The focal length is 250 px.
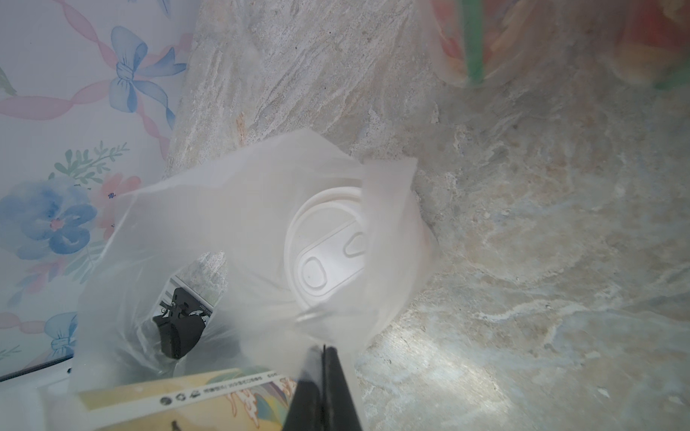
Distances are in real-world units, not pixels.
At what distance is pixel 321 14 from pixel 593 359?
499 millimetres

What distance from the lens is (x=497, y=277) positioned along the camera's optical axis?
28.2 centimetres

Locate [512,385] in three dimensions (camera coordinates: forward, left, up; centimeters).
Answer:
(27.3, -17.3, -16.4)

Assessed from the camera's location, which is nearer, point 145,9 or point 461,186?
point 461,186

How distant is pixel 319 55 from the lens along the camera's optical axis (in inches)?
14.80

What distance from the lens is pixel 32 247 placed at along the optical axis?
1.408 feet

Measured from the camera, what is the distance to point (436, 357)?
302mm

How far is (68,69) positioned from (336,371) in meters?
0.645

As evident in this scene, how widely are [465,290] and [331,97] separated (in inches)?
11.53

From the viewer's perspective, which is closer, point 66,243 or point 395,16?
point 395,16

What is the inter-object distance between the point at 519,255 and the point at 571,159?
0.099m

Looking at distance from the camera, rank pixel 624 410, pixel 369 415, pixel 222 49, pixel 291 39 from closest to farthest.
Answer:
pixel 624 410 → pixel 369 415 → pixel 291 39 → pixel 222 49

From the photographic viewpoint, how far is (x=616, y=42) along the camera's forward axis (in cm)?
25.2

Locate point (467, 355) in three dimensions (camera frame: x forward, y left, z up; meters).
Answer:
(0.290, -0.134, -0.145)

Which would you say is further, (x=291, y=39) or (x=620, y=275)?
(x=291, y=39)

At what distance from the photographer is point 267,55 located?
416mm

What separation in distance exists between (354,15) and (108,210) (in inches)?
23.99

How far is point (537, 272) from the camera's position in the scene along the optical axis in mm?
270

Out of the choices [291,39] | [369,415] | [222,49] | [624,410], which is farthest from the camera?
[222,49]

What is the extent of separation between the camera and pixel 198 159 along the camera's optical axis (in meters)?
0.479

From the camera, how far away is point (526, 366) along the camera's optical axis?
0.886 ft

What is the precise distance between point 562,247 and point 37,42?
30.08 inches

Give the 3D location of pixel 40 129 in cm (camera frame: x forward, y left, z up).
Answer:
(39.5, 52.2, 13.7)
